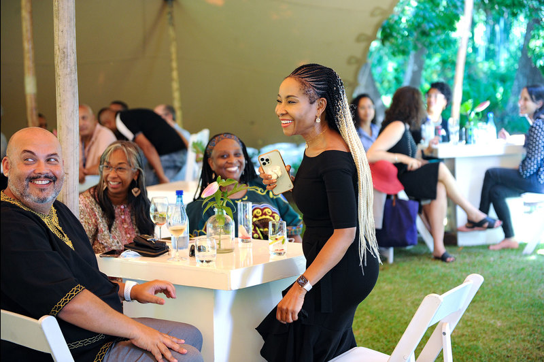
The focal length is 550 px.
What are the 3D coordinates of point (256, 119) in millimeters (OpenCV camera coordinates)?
(-275, -1059, 9508)

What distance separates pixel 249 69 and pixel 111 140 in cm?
360

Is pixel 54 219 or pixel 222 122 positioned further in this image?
pixel 222 122

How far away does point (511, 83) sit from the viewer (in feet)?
52.4

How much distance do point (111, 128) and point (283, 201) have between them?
4.95 m

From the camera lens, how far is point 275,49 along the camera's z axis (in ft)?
28.4

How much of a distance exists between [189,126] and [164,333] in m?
8.28

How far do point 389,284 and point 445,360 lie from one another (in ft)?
8.60

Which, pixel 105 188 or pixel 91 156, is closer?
pixel 105 188

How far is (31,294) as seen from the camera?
1.67m

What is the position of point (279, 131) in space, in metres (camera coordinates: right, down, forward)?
(0.14, -0.86, 9.62)

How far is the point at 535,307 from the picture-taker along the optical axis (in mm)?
3822

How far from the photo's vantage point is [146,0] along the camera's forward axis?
9.24 m

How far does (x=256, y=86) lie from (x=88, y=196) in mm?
6379

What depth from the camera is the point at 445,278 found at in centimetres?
454

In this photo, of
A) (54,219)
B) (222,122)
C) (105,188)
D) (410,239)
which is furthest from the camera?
(222,122)

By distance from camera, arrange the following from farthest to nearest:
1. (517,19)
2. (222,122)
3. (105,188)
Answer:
(517,19), (222,122), (105,188)

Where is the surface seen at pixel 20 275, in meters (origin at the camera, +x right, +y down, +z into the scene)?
(-0.76, 0.29, 1.67)

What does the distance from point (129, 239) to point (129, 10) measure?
22.9 ft

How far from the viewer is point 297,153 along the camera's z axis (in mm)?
10430

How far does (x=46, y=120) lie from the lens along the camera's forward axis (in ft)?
31.2

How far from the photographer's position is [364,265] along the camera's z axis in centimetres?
211

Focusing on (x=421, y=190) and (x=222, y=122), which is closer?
(x=421, y=190)
